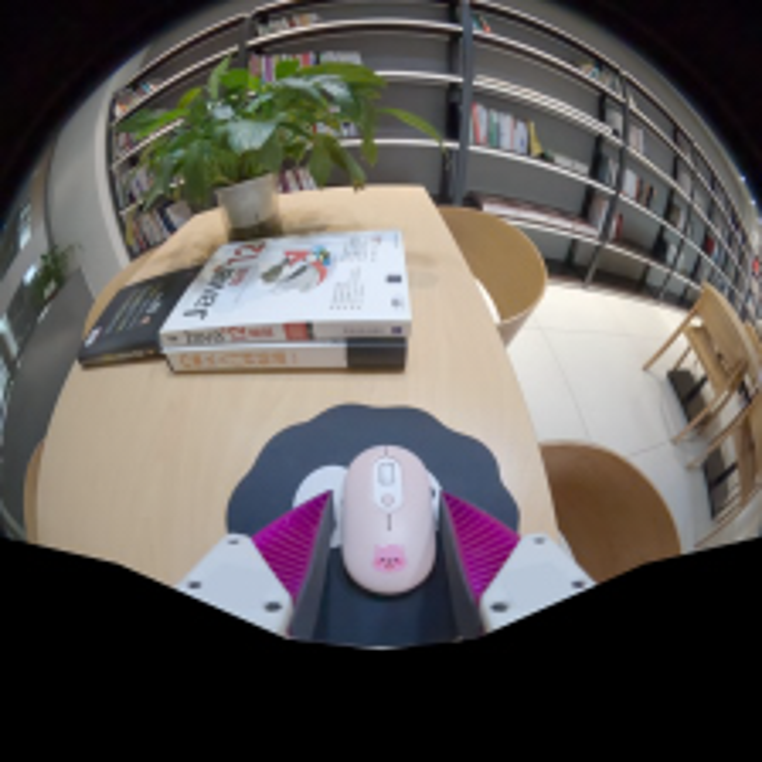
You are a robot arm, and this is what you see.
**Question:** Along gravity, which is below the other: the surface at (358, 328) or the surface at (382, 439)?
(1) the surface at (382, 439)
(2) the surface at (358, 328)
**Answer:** (1)

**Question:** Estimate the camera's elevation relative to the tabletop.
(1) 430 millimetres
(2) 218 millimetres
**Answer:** (2)

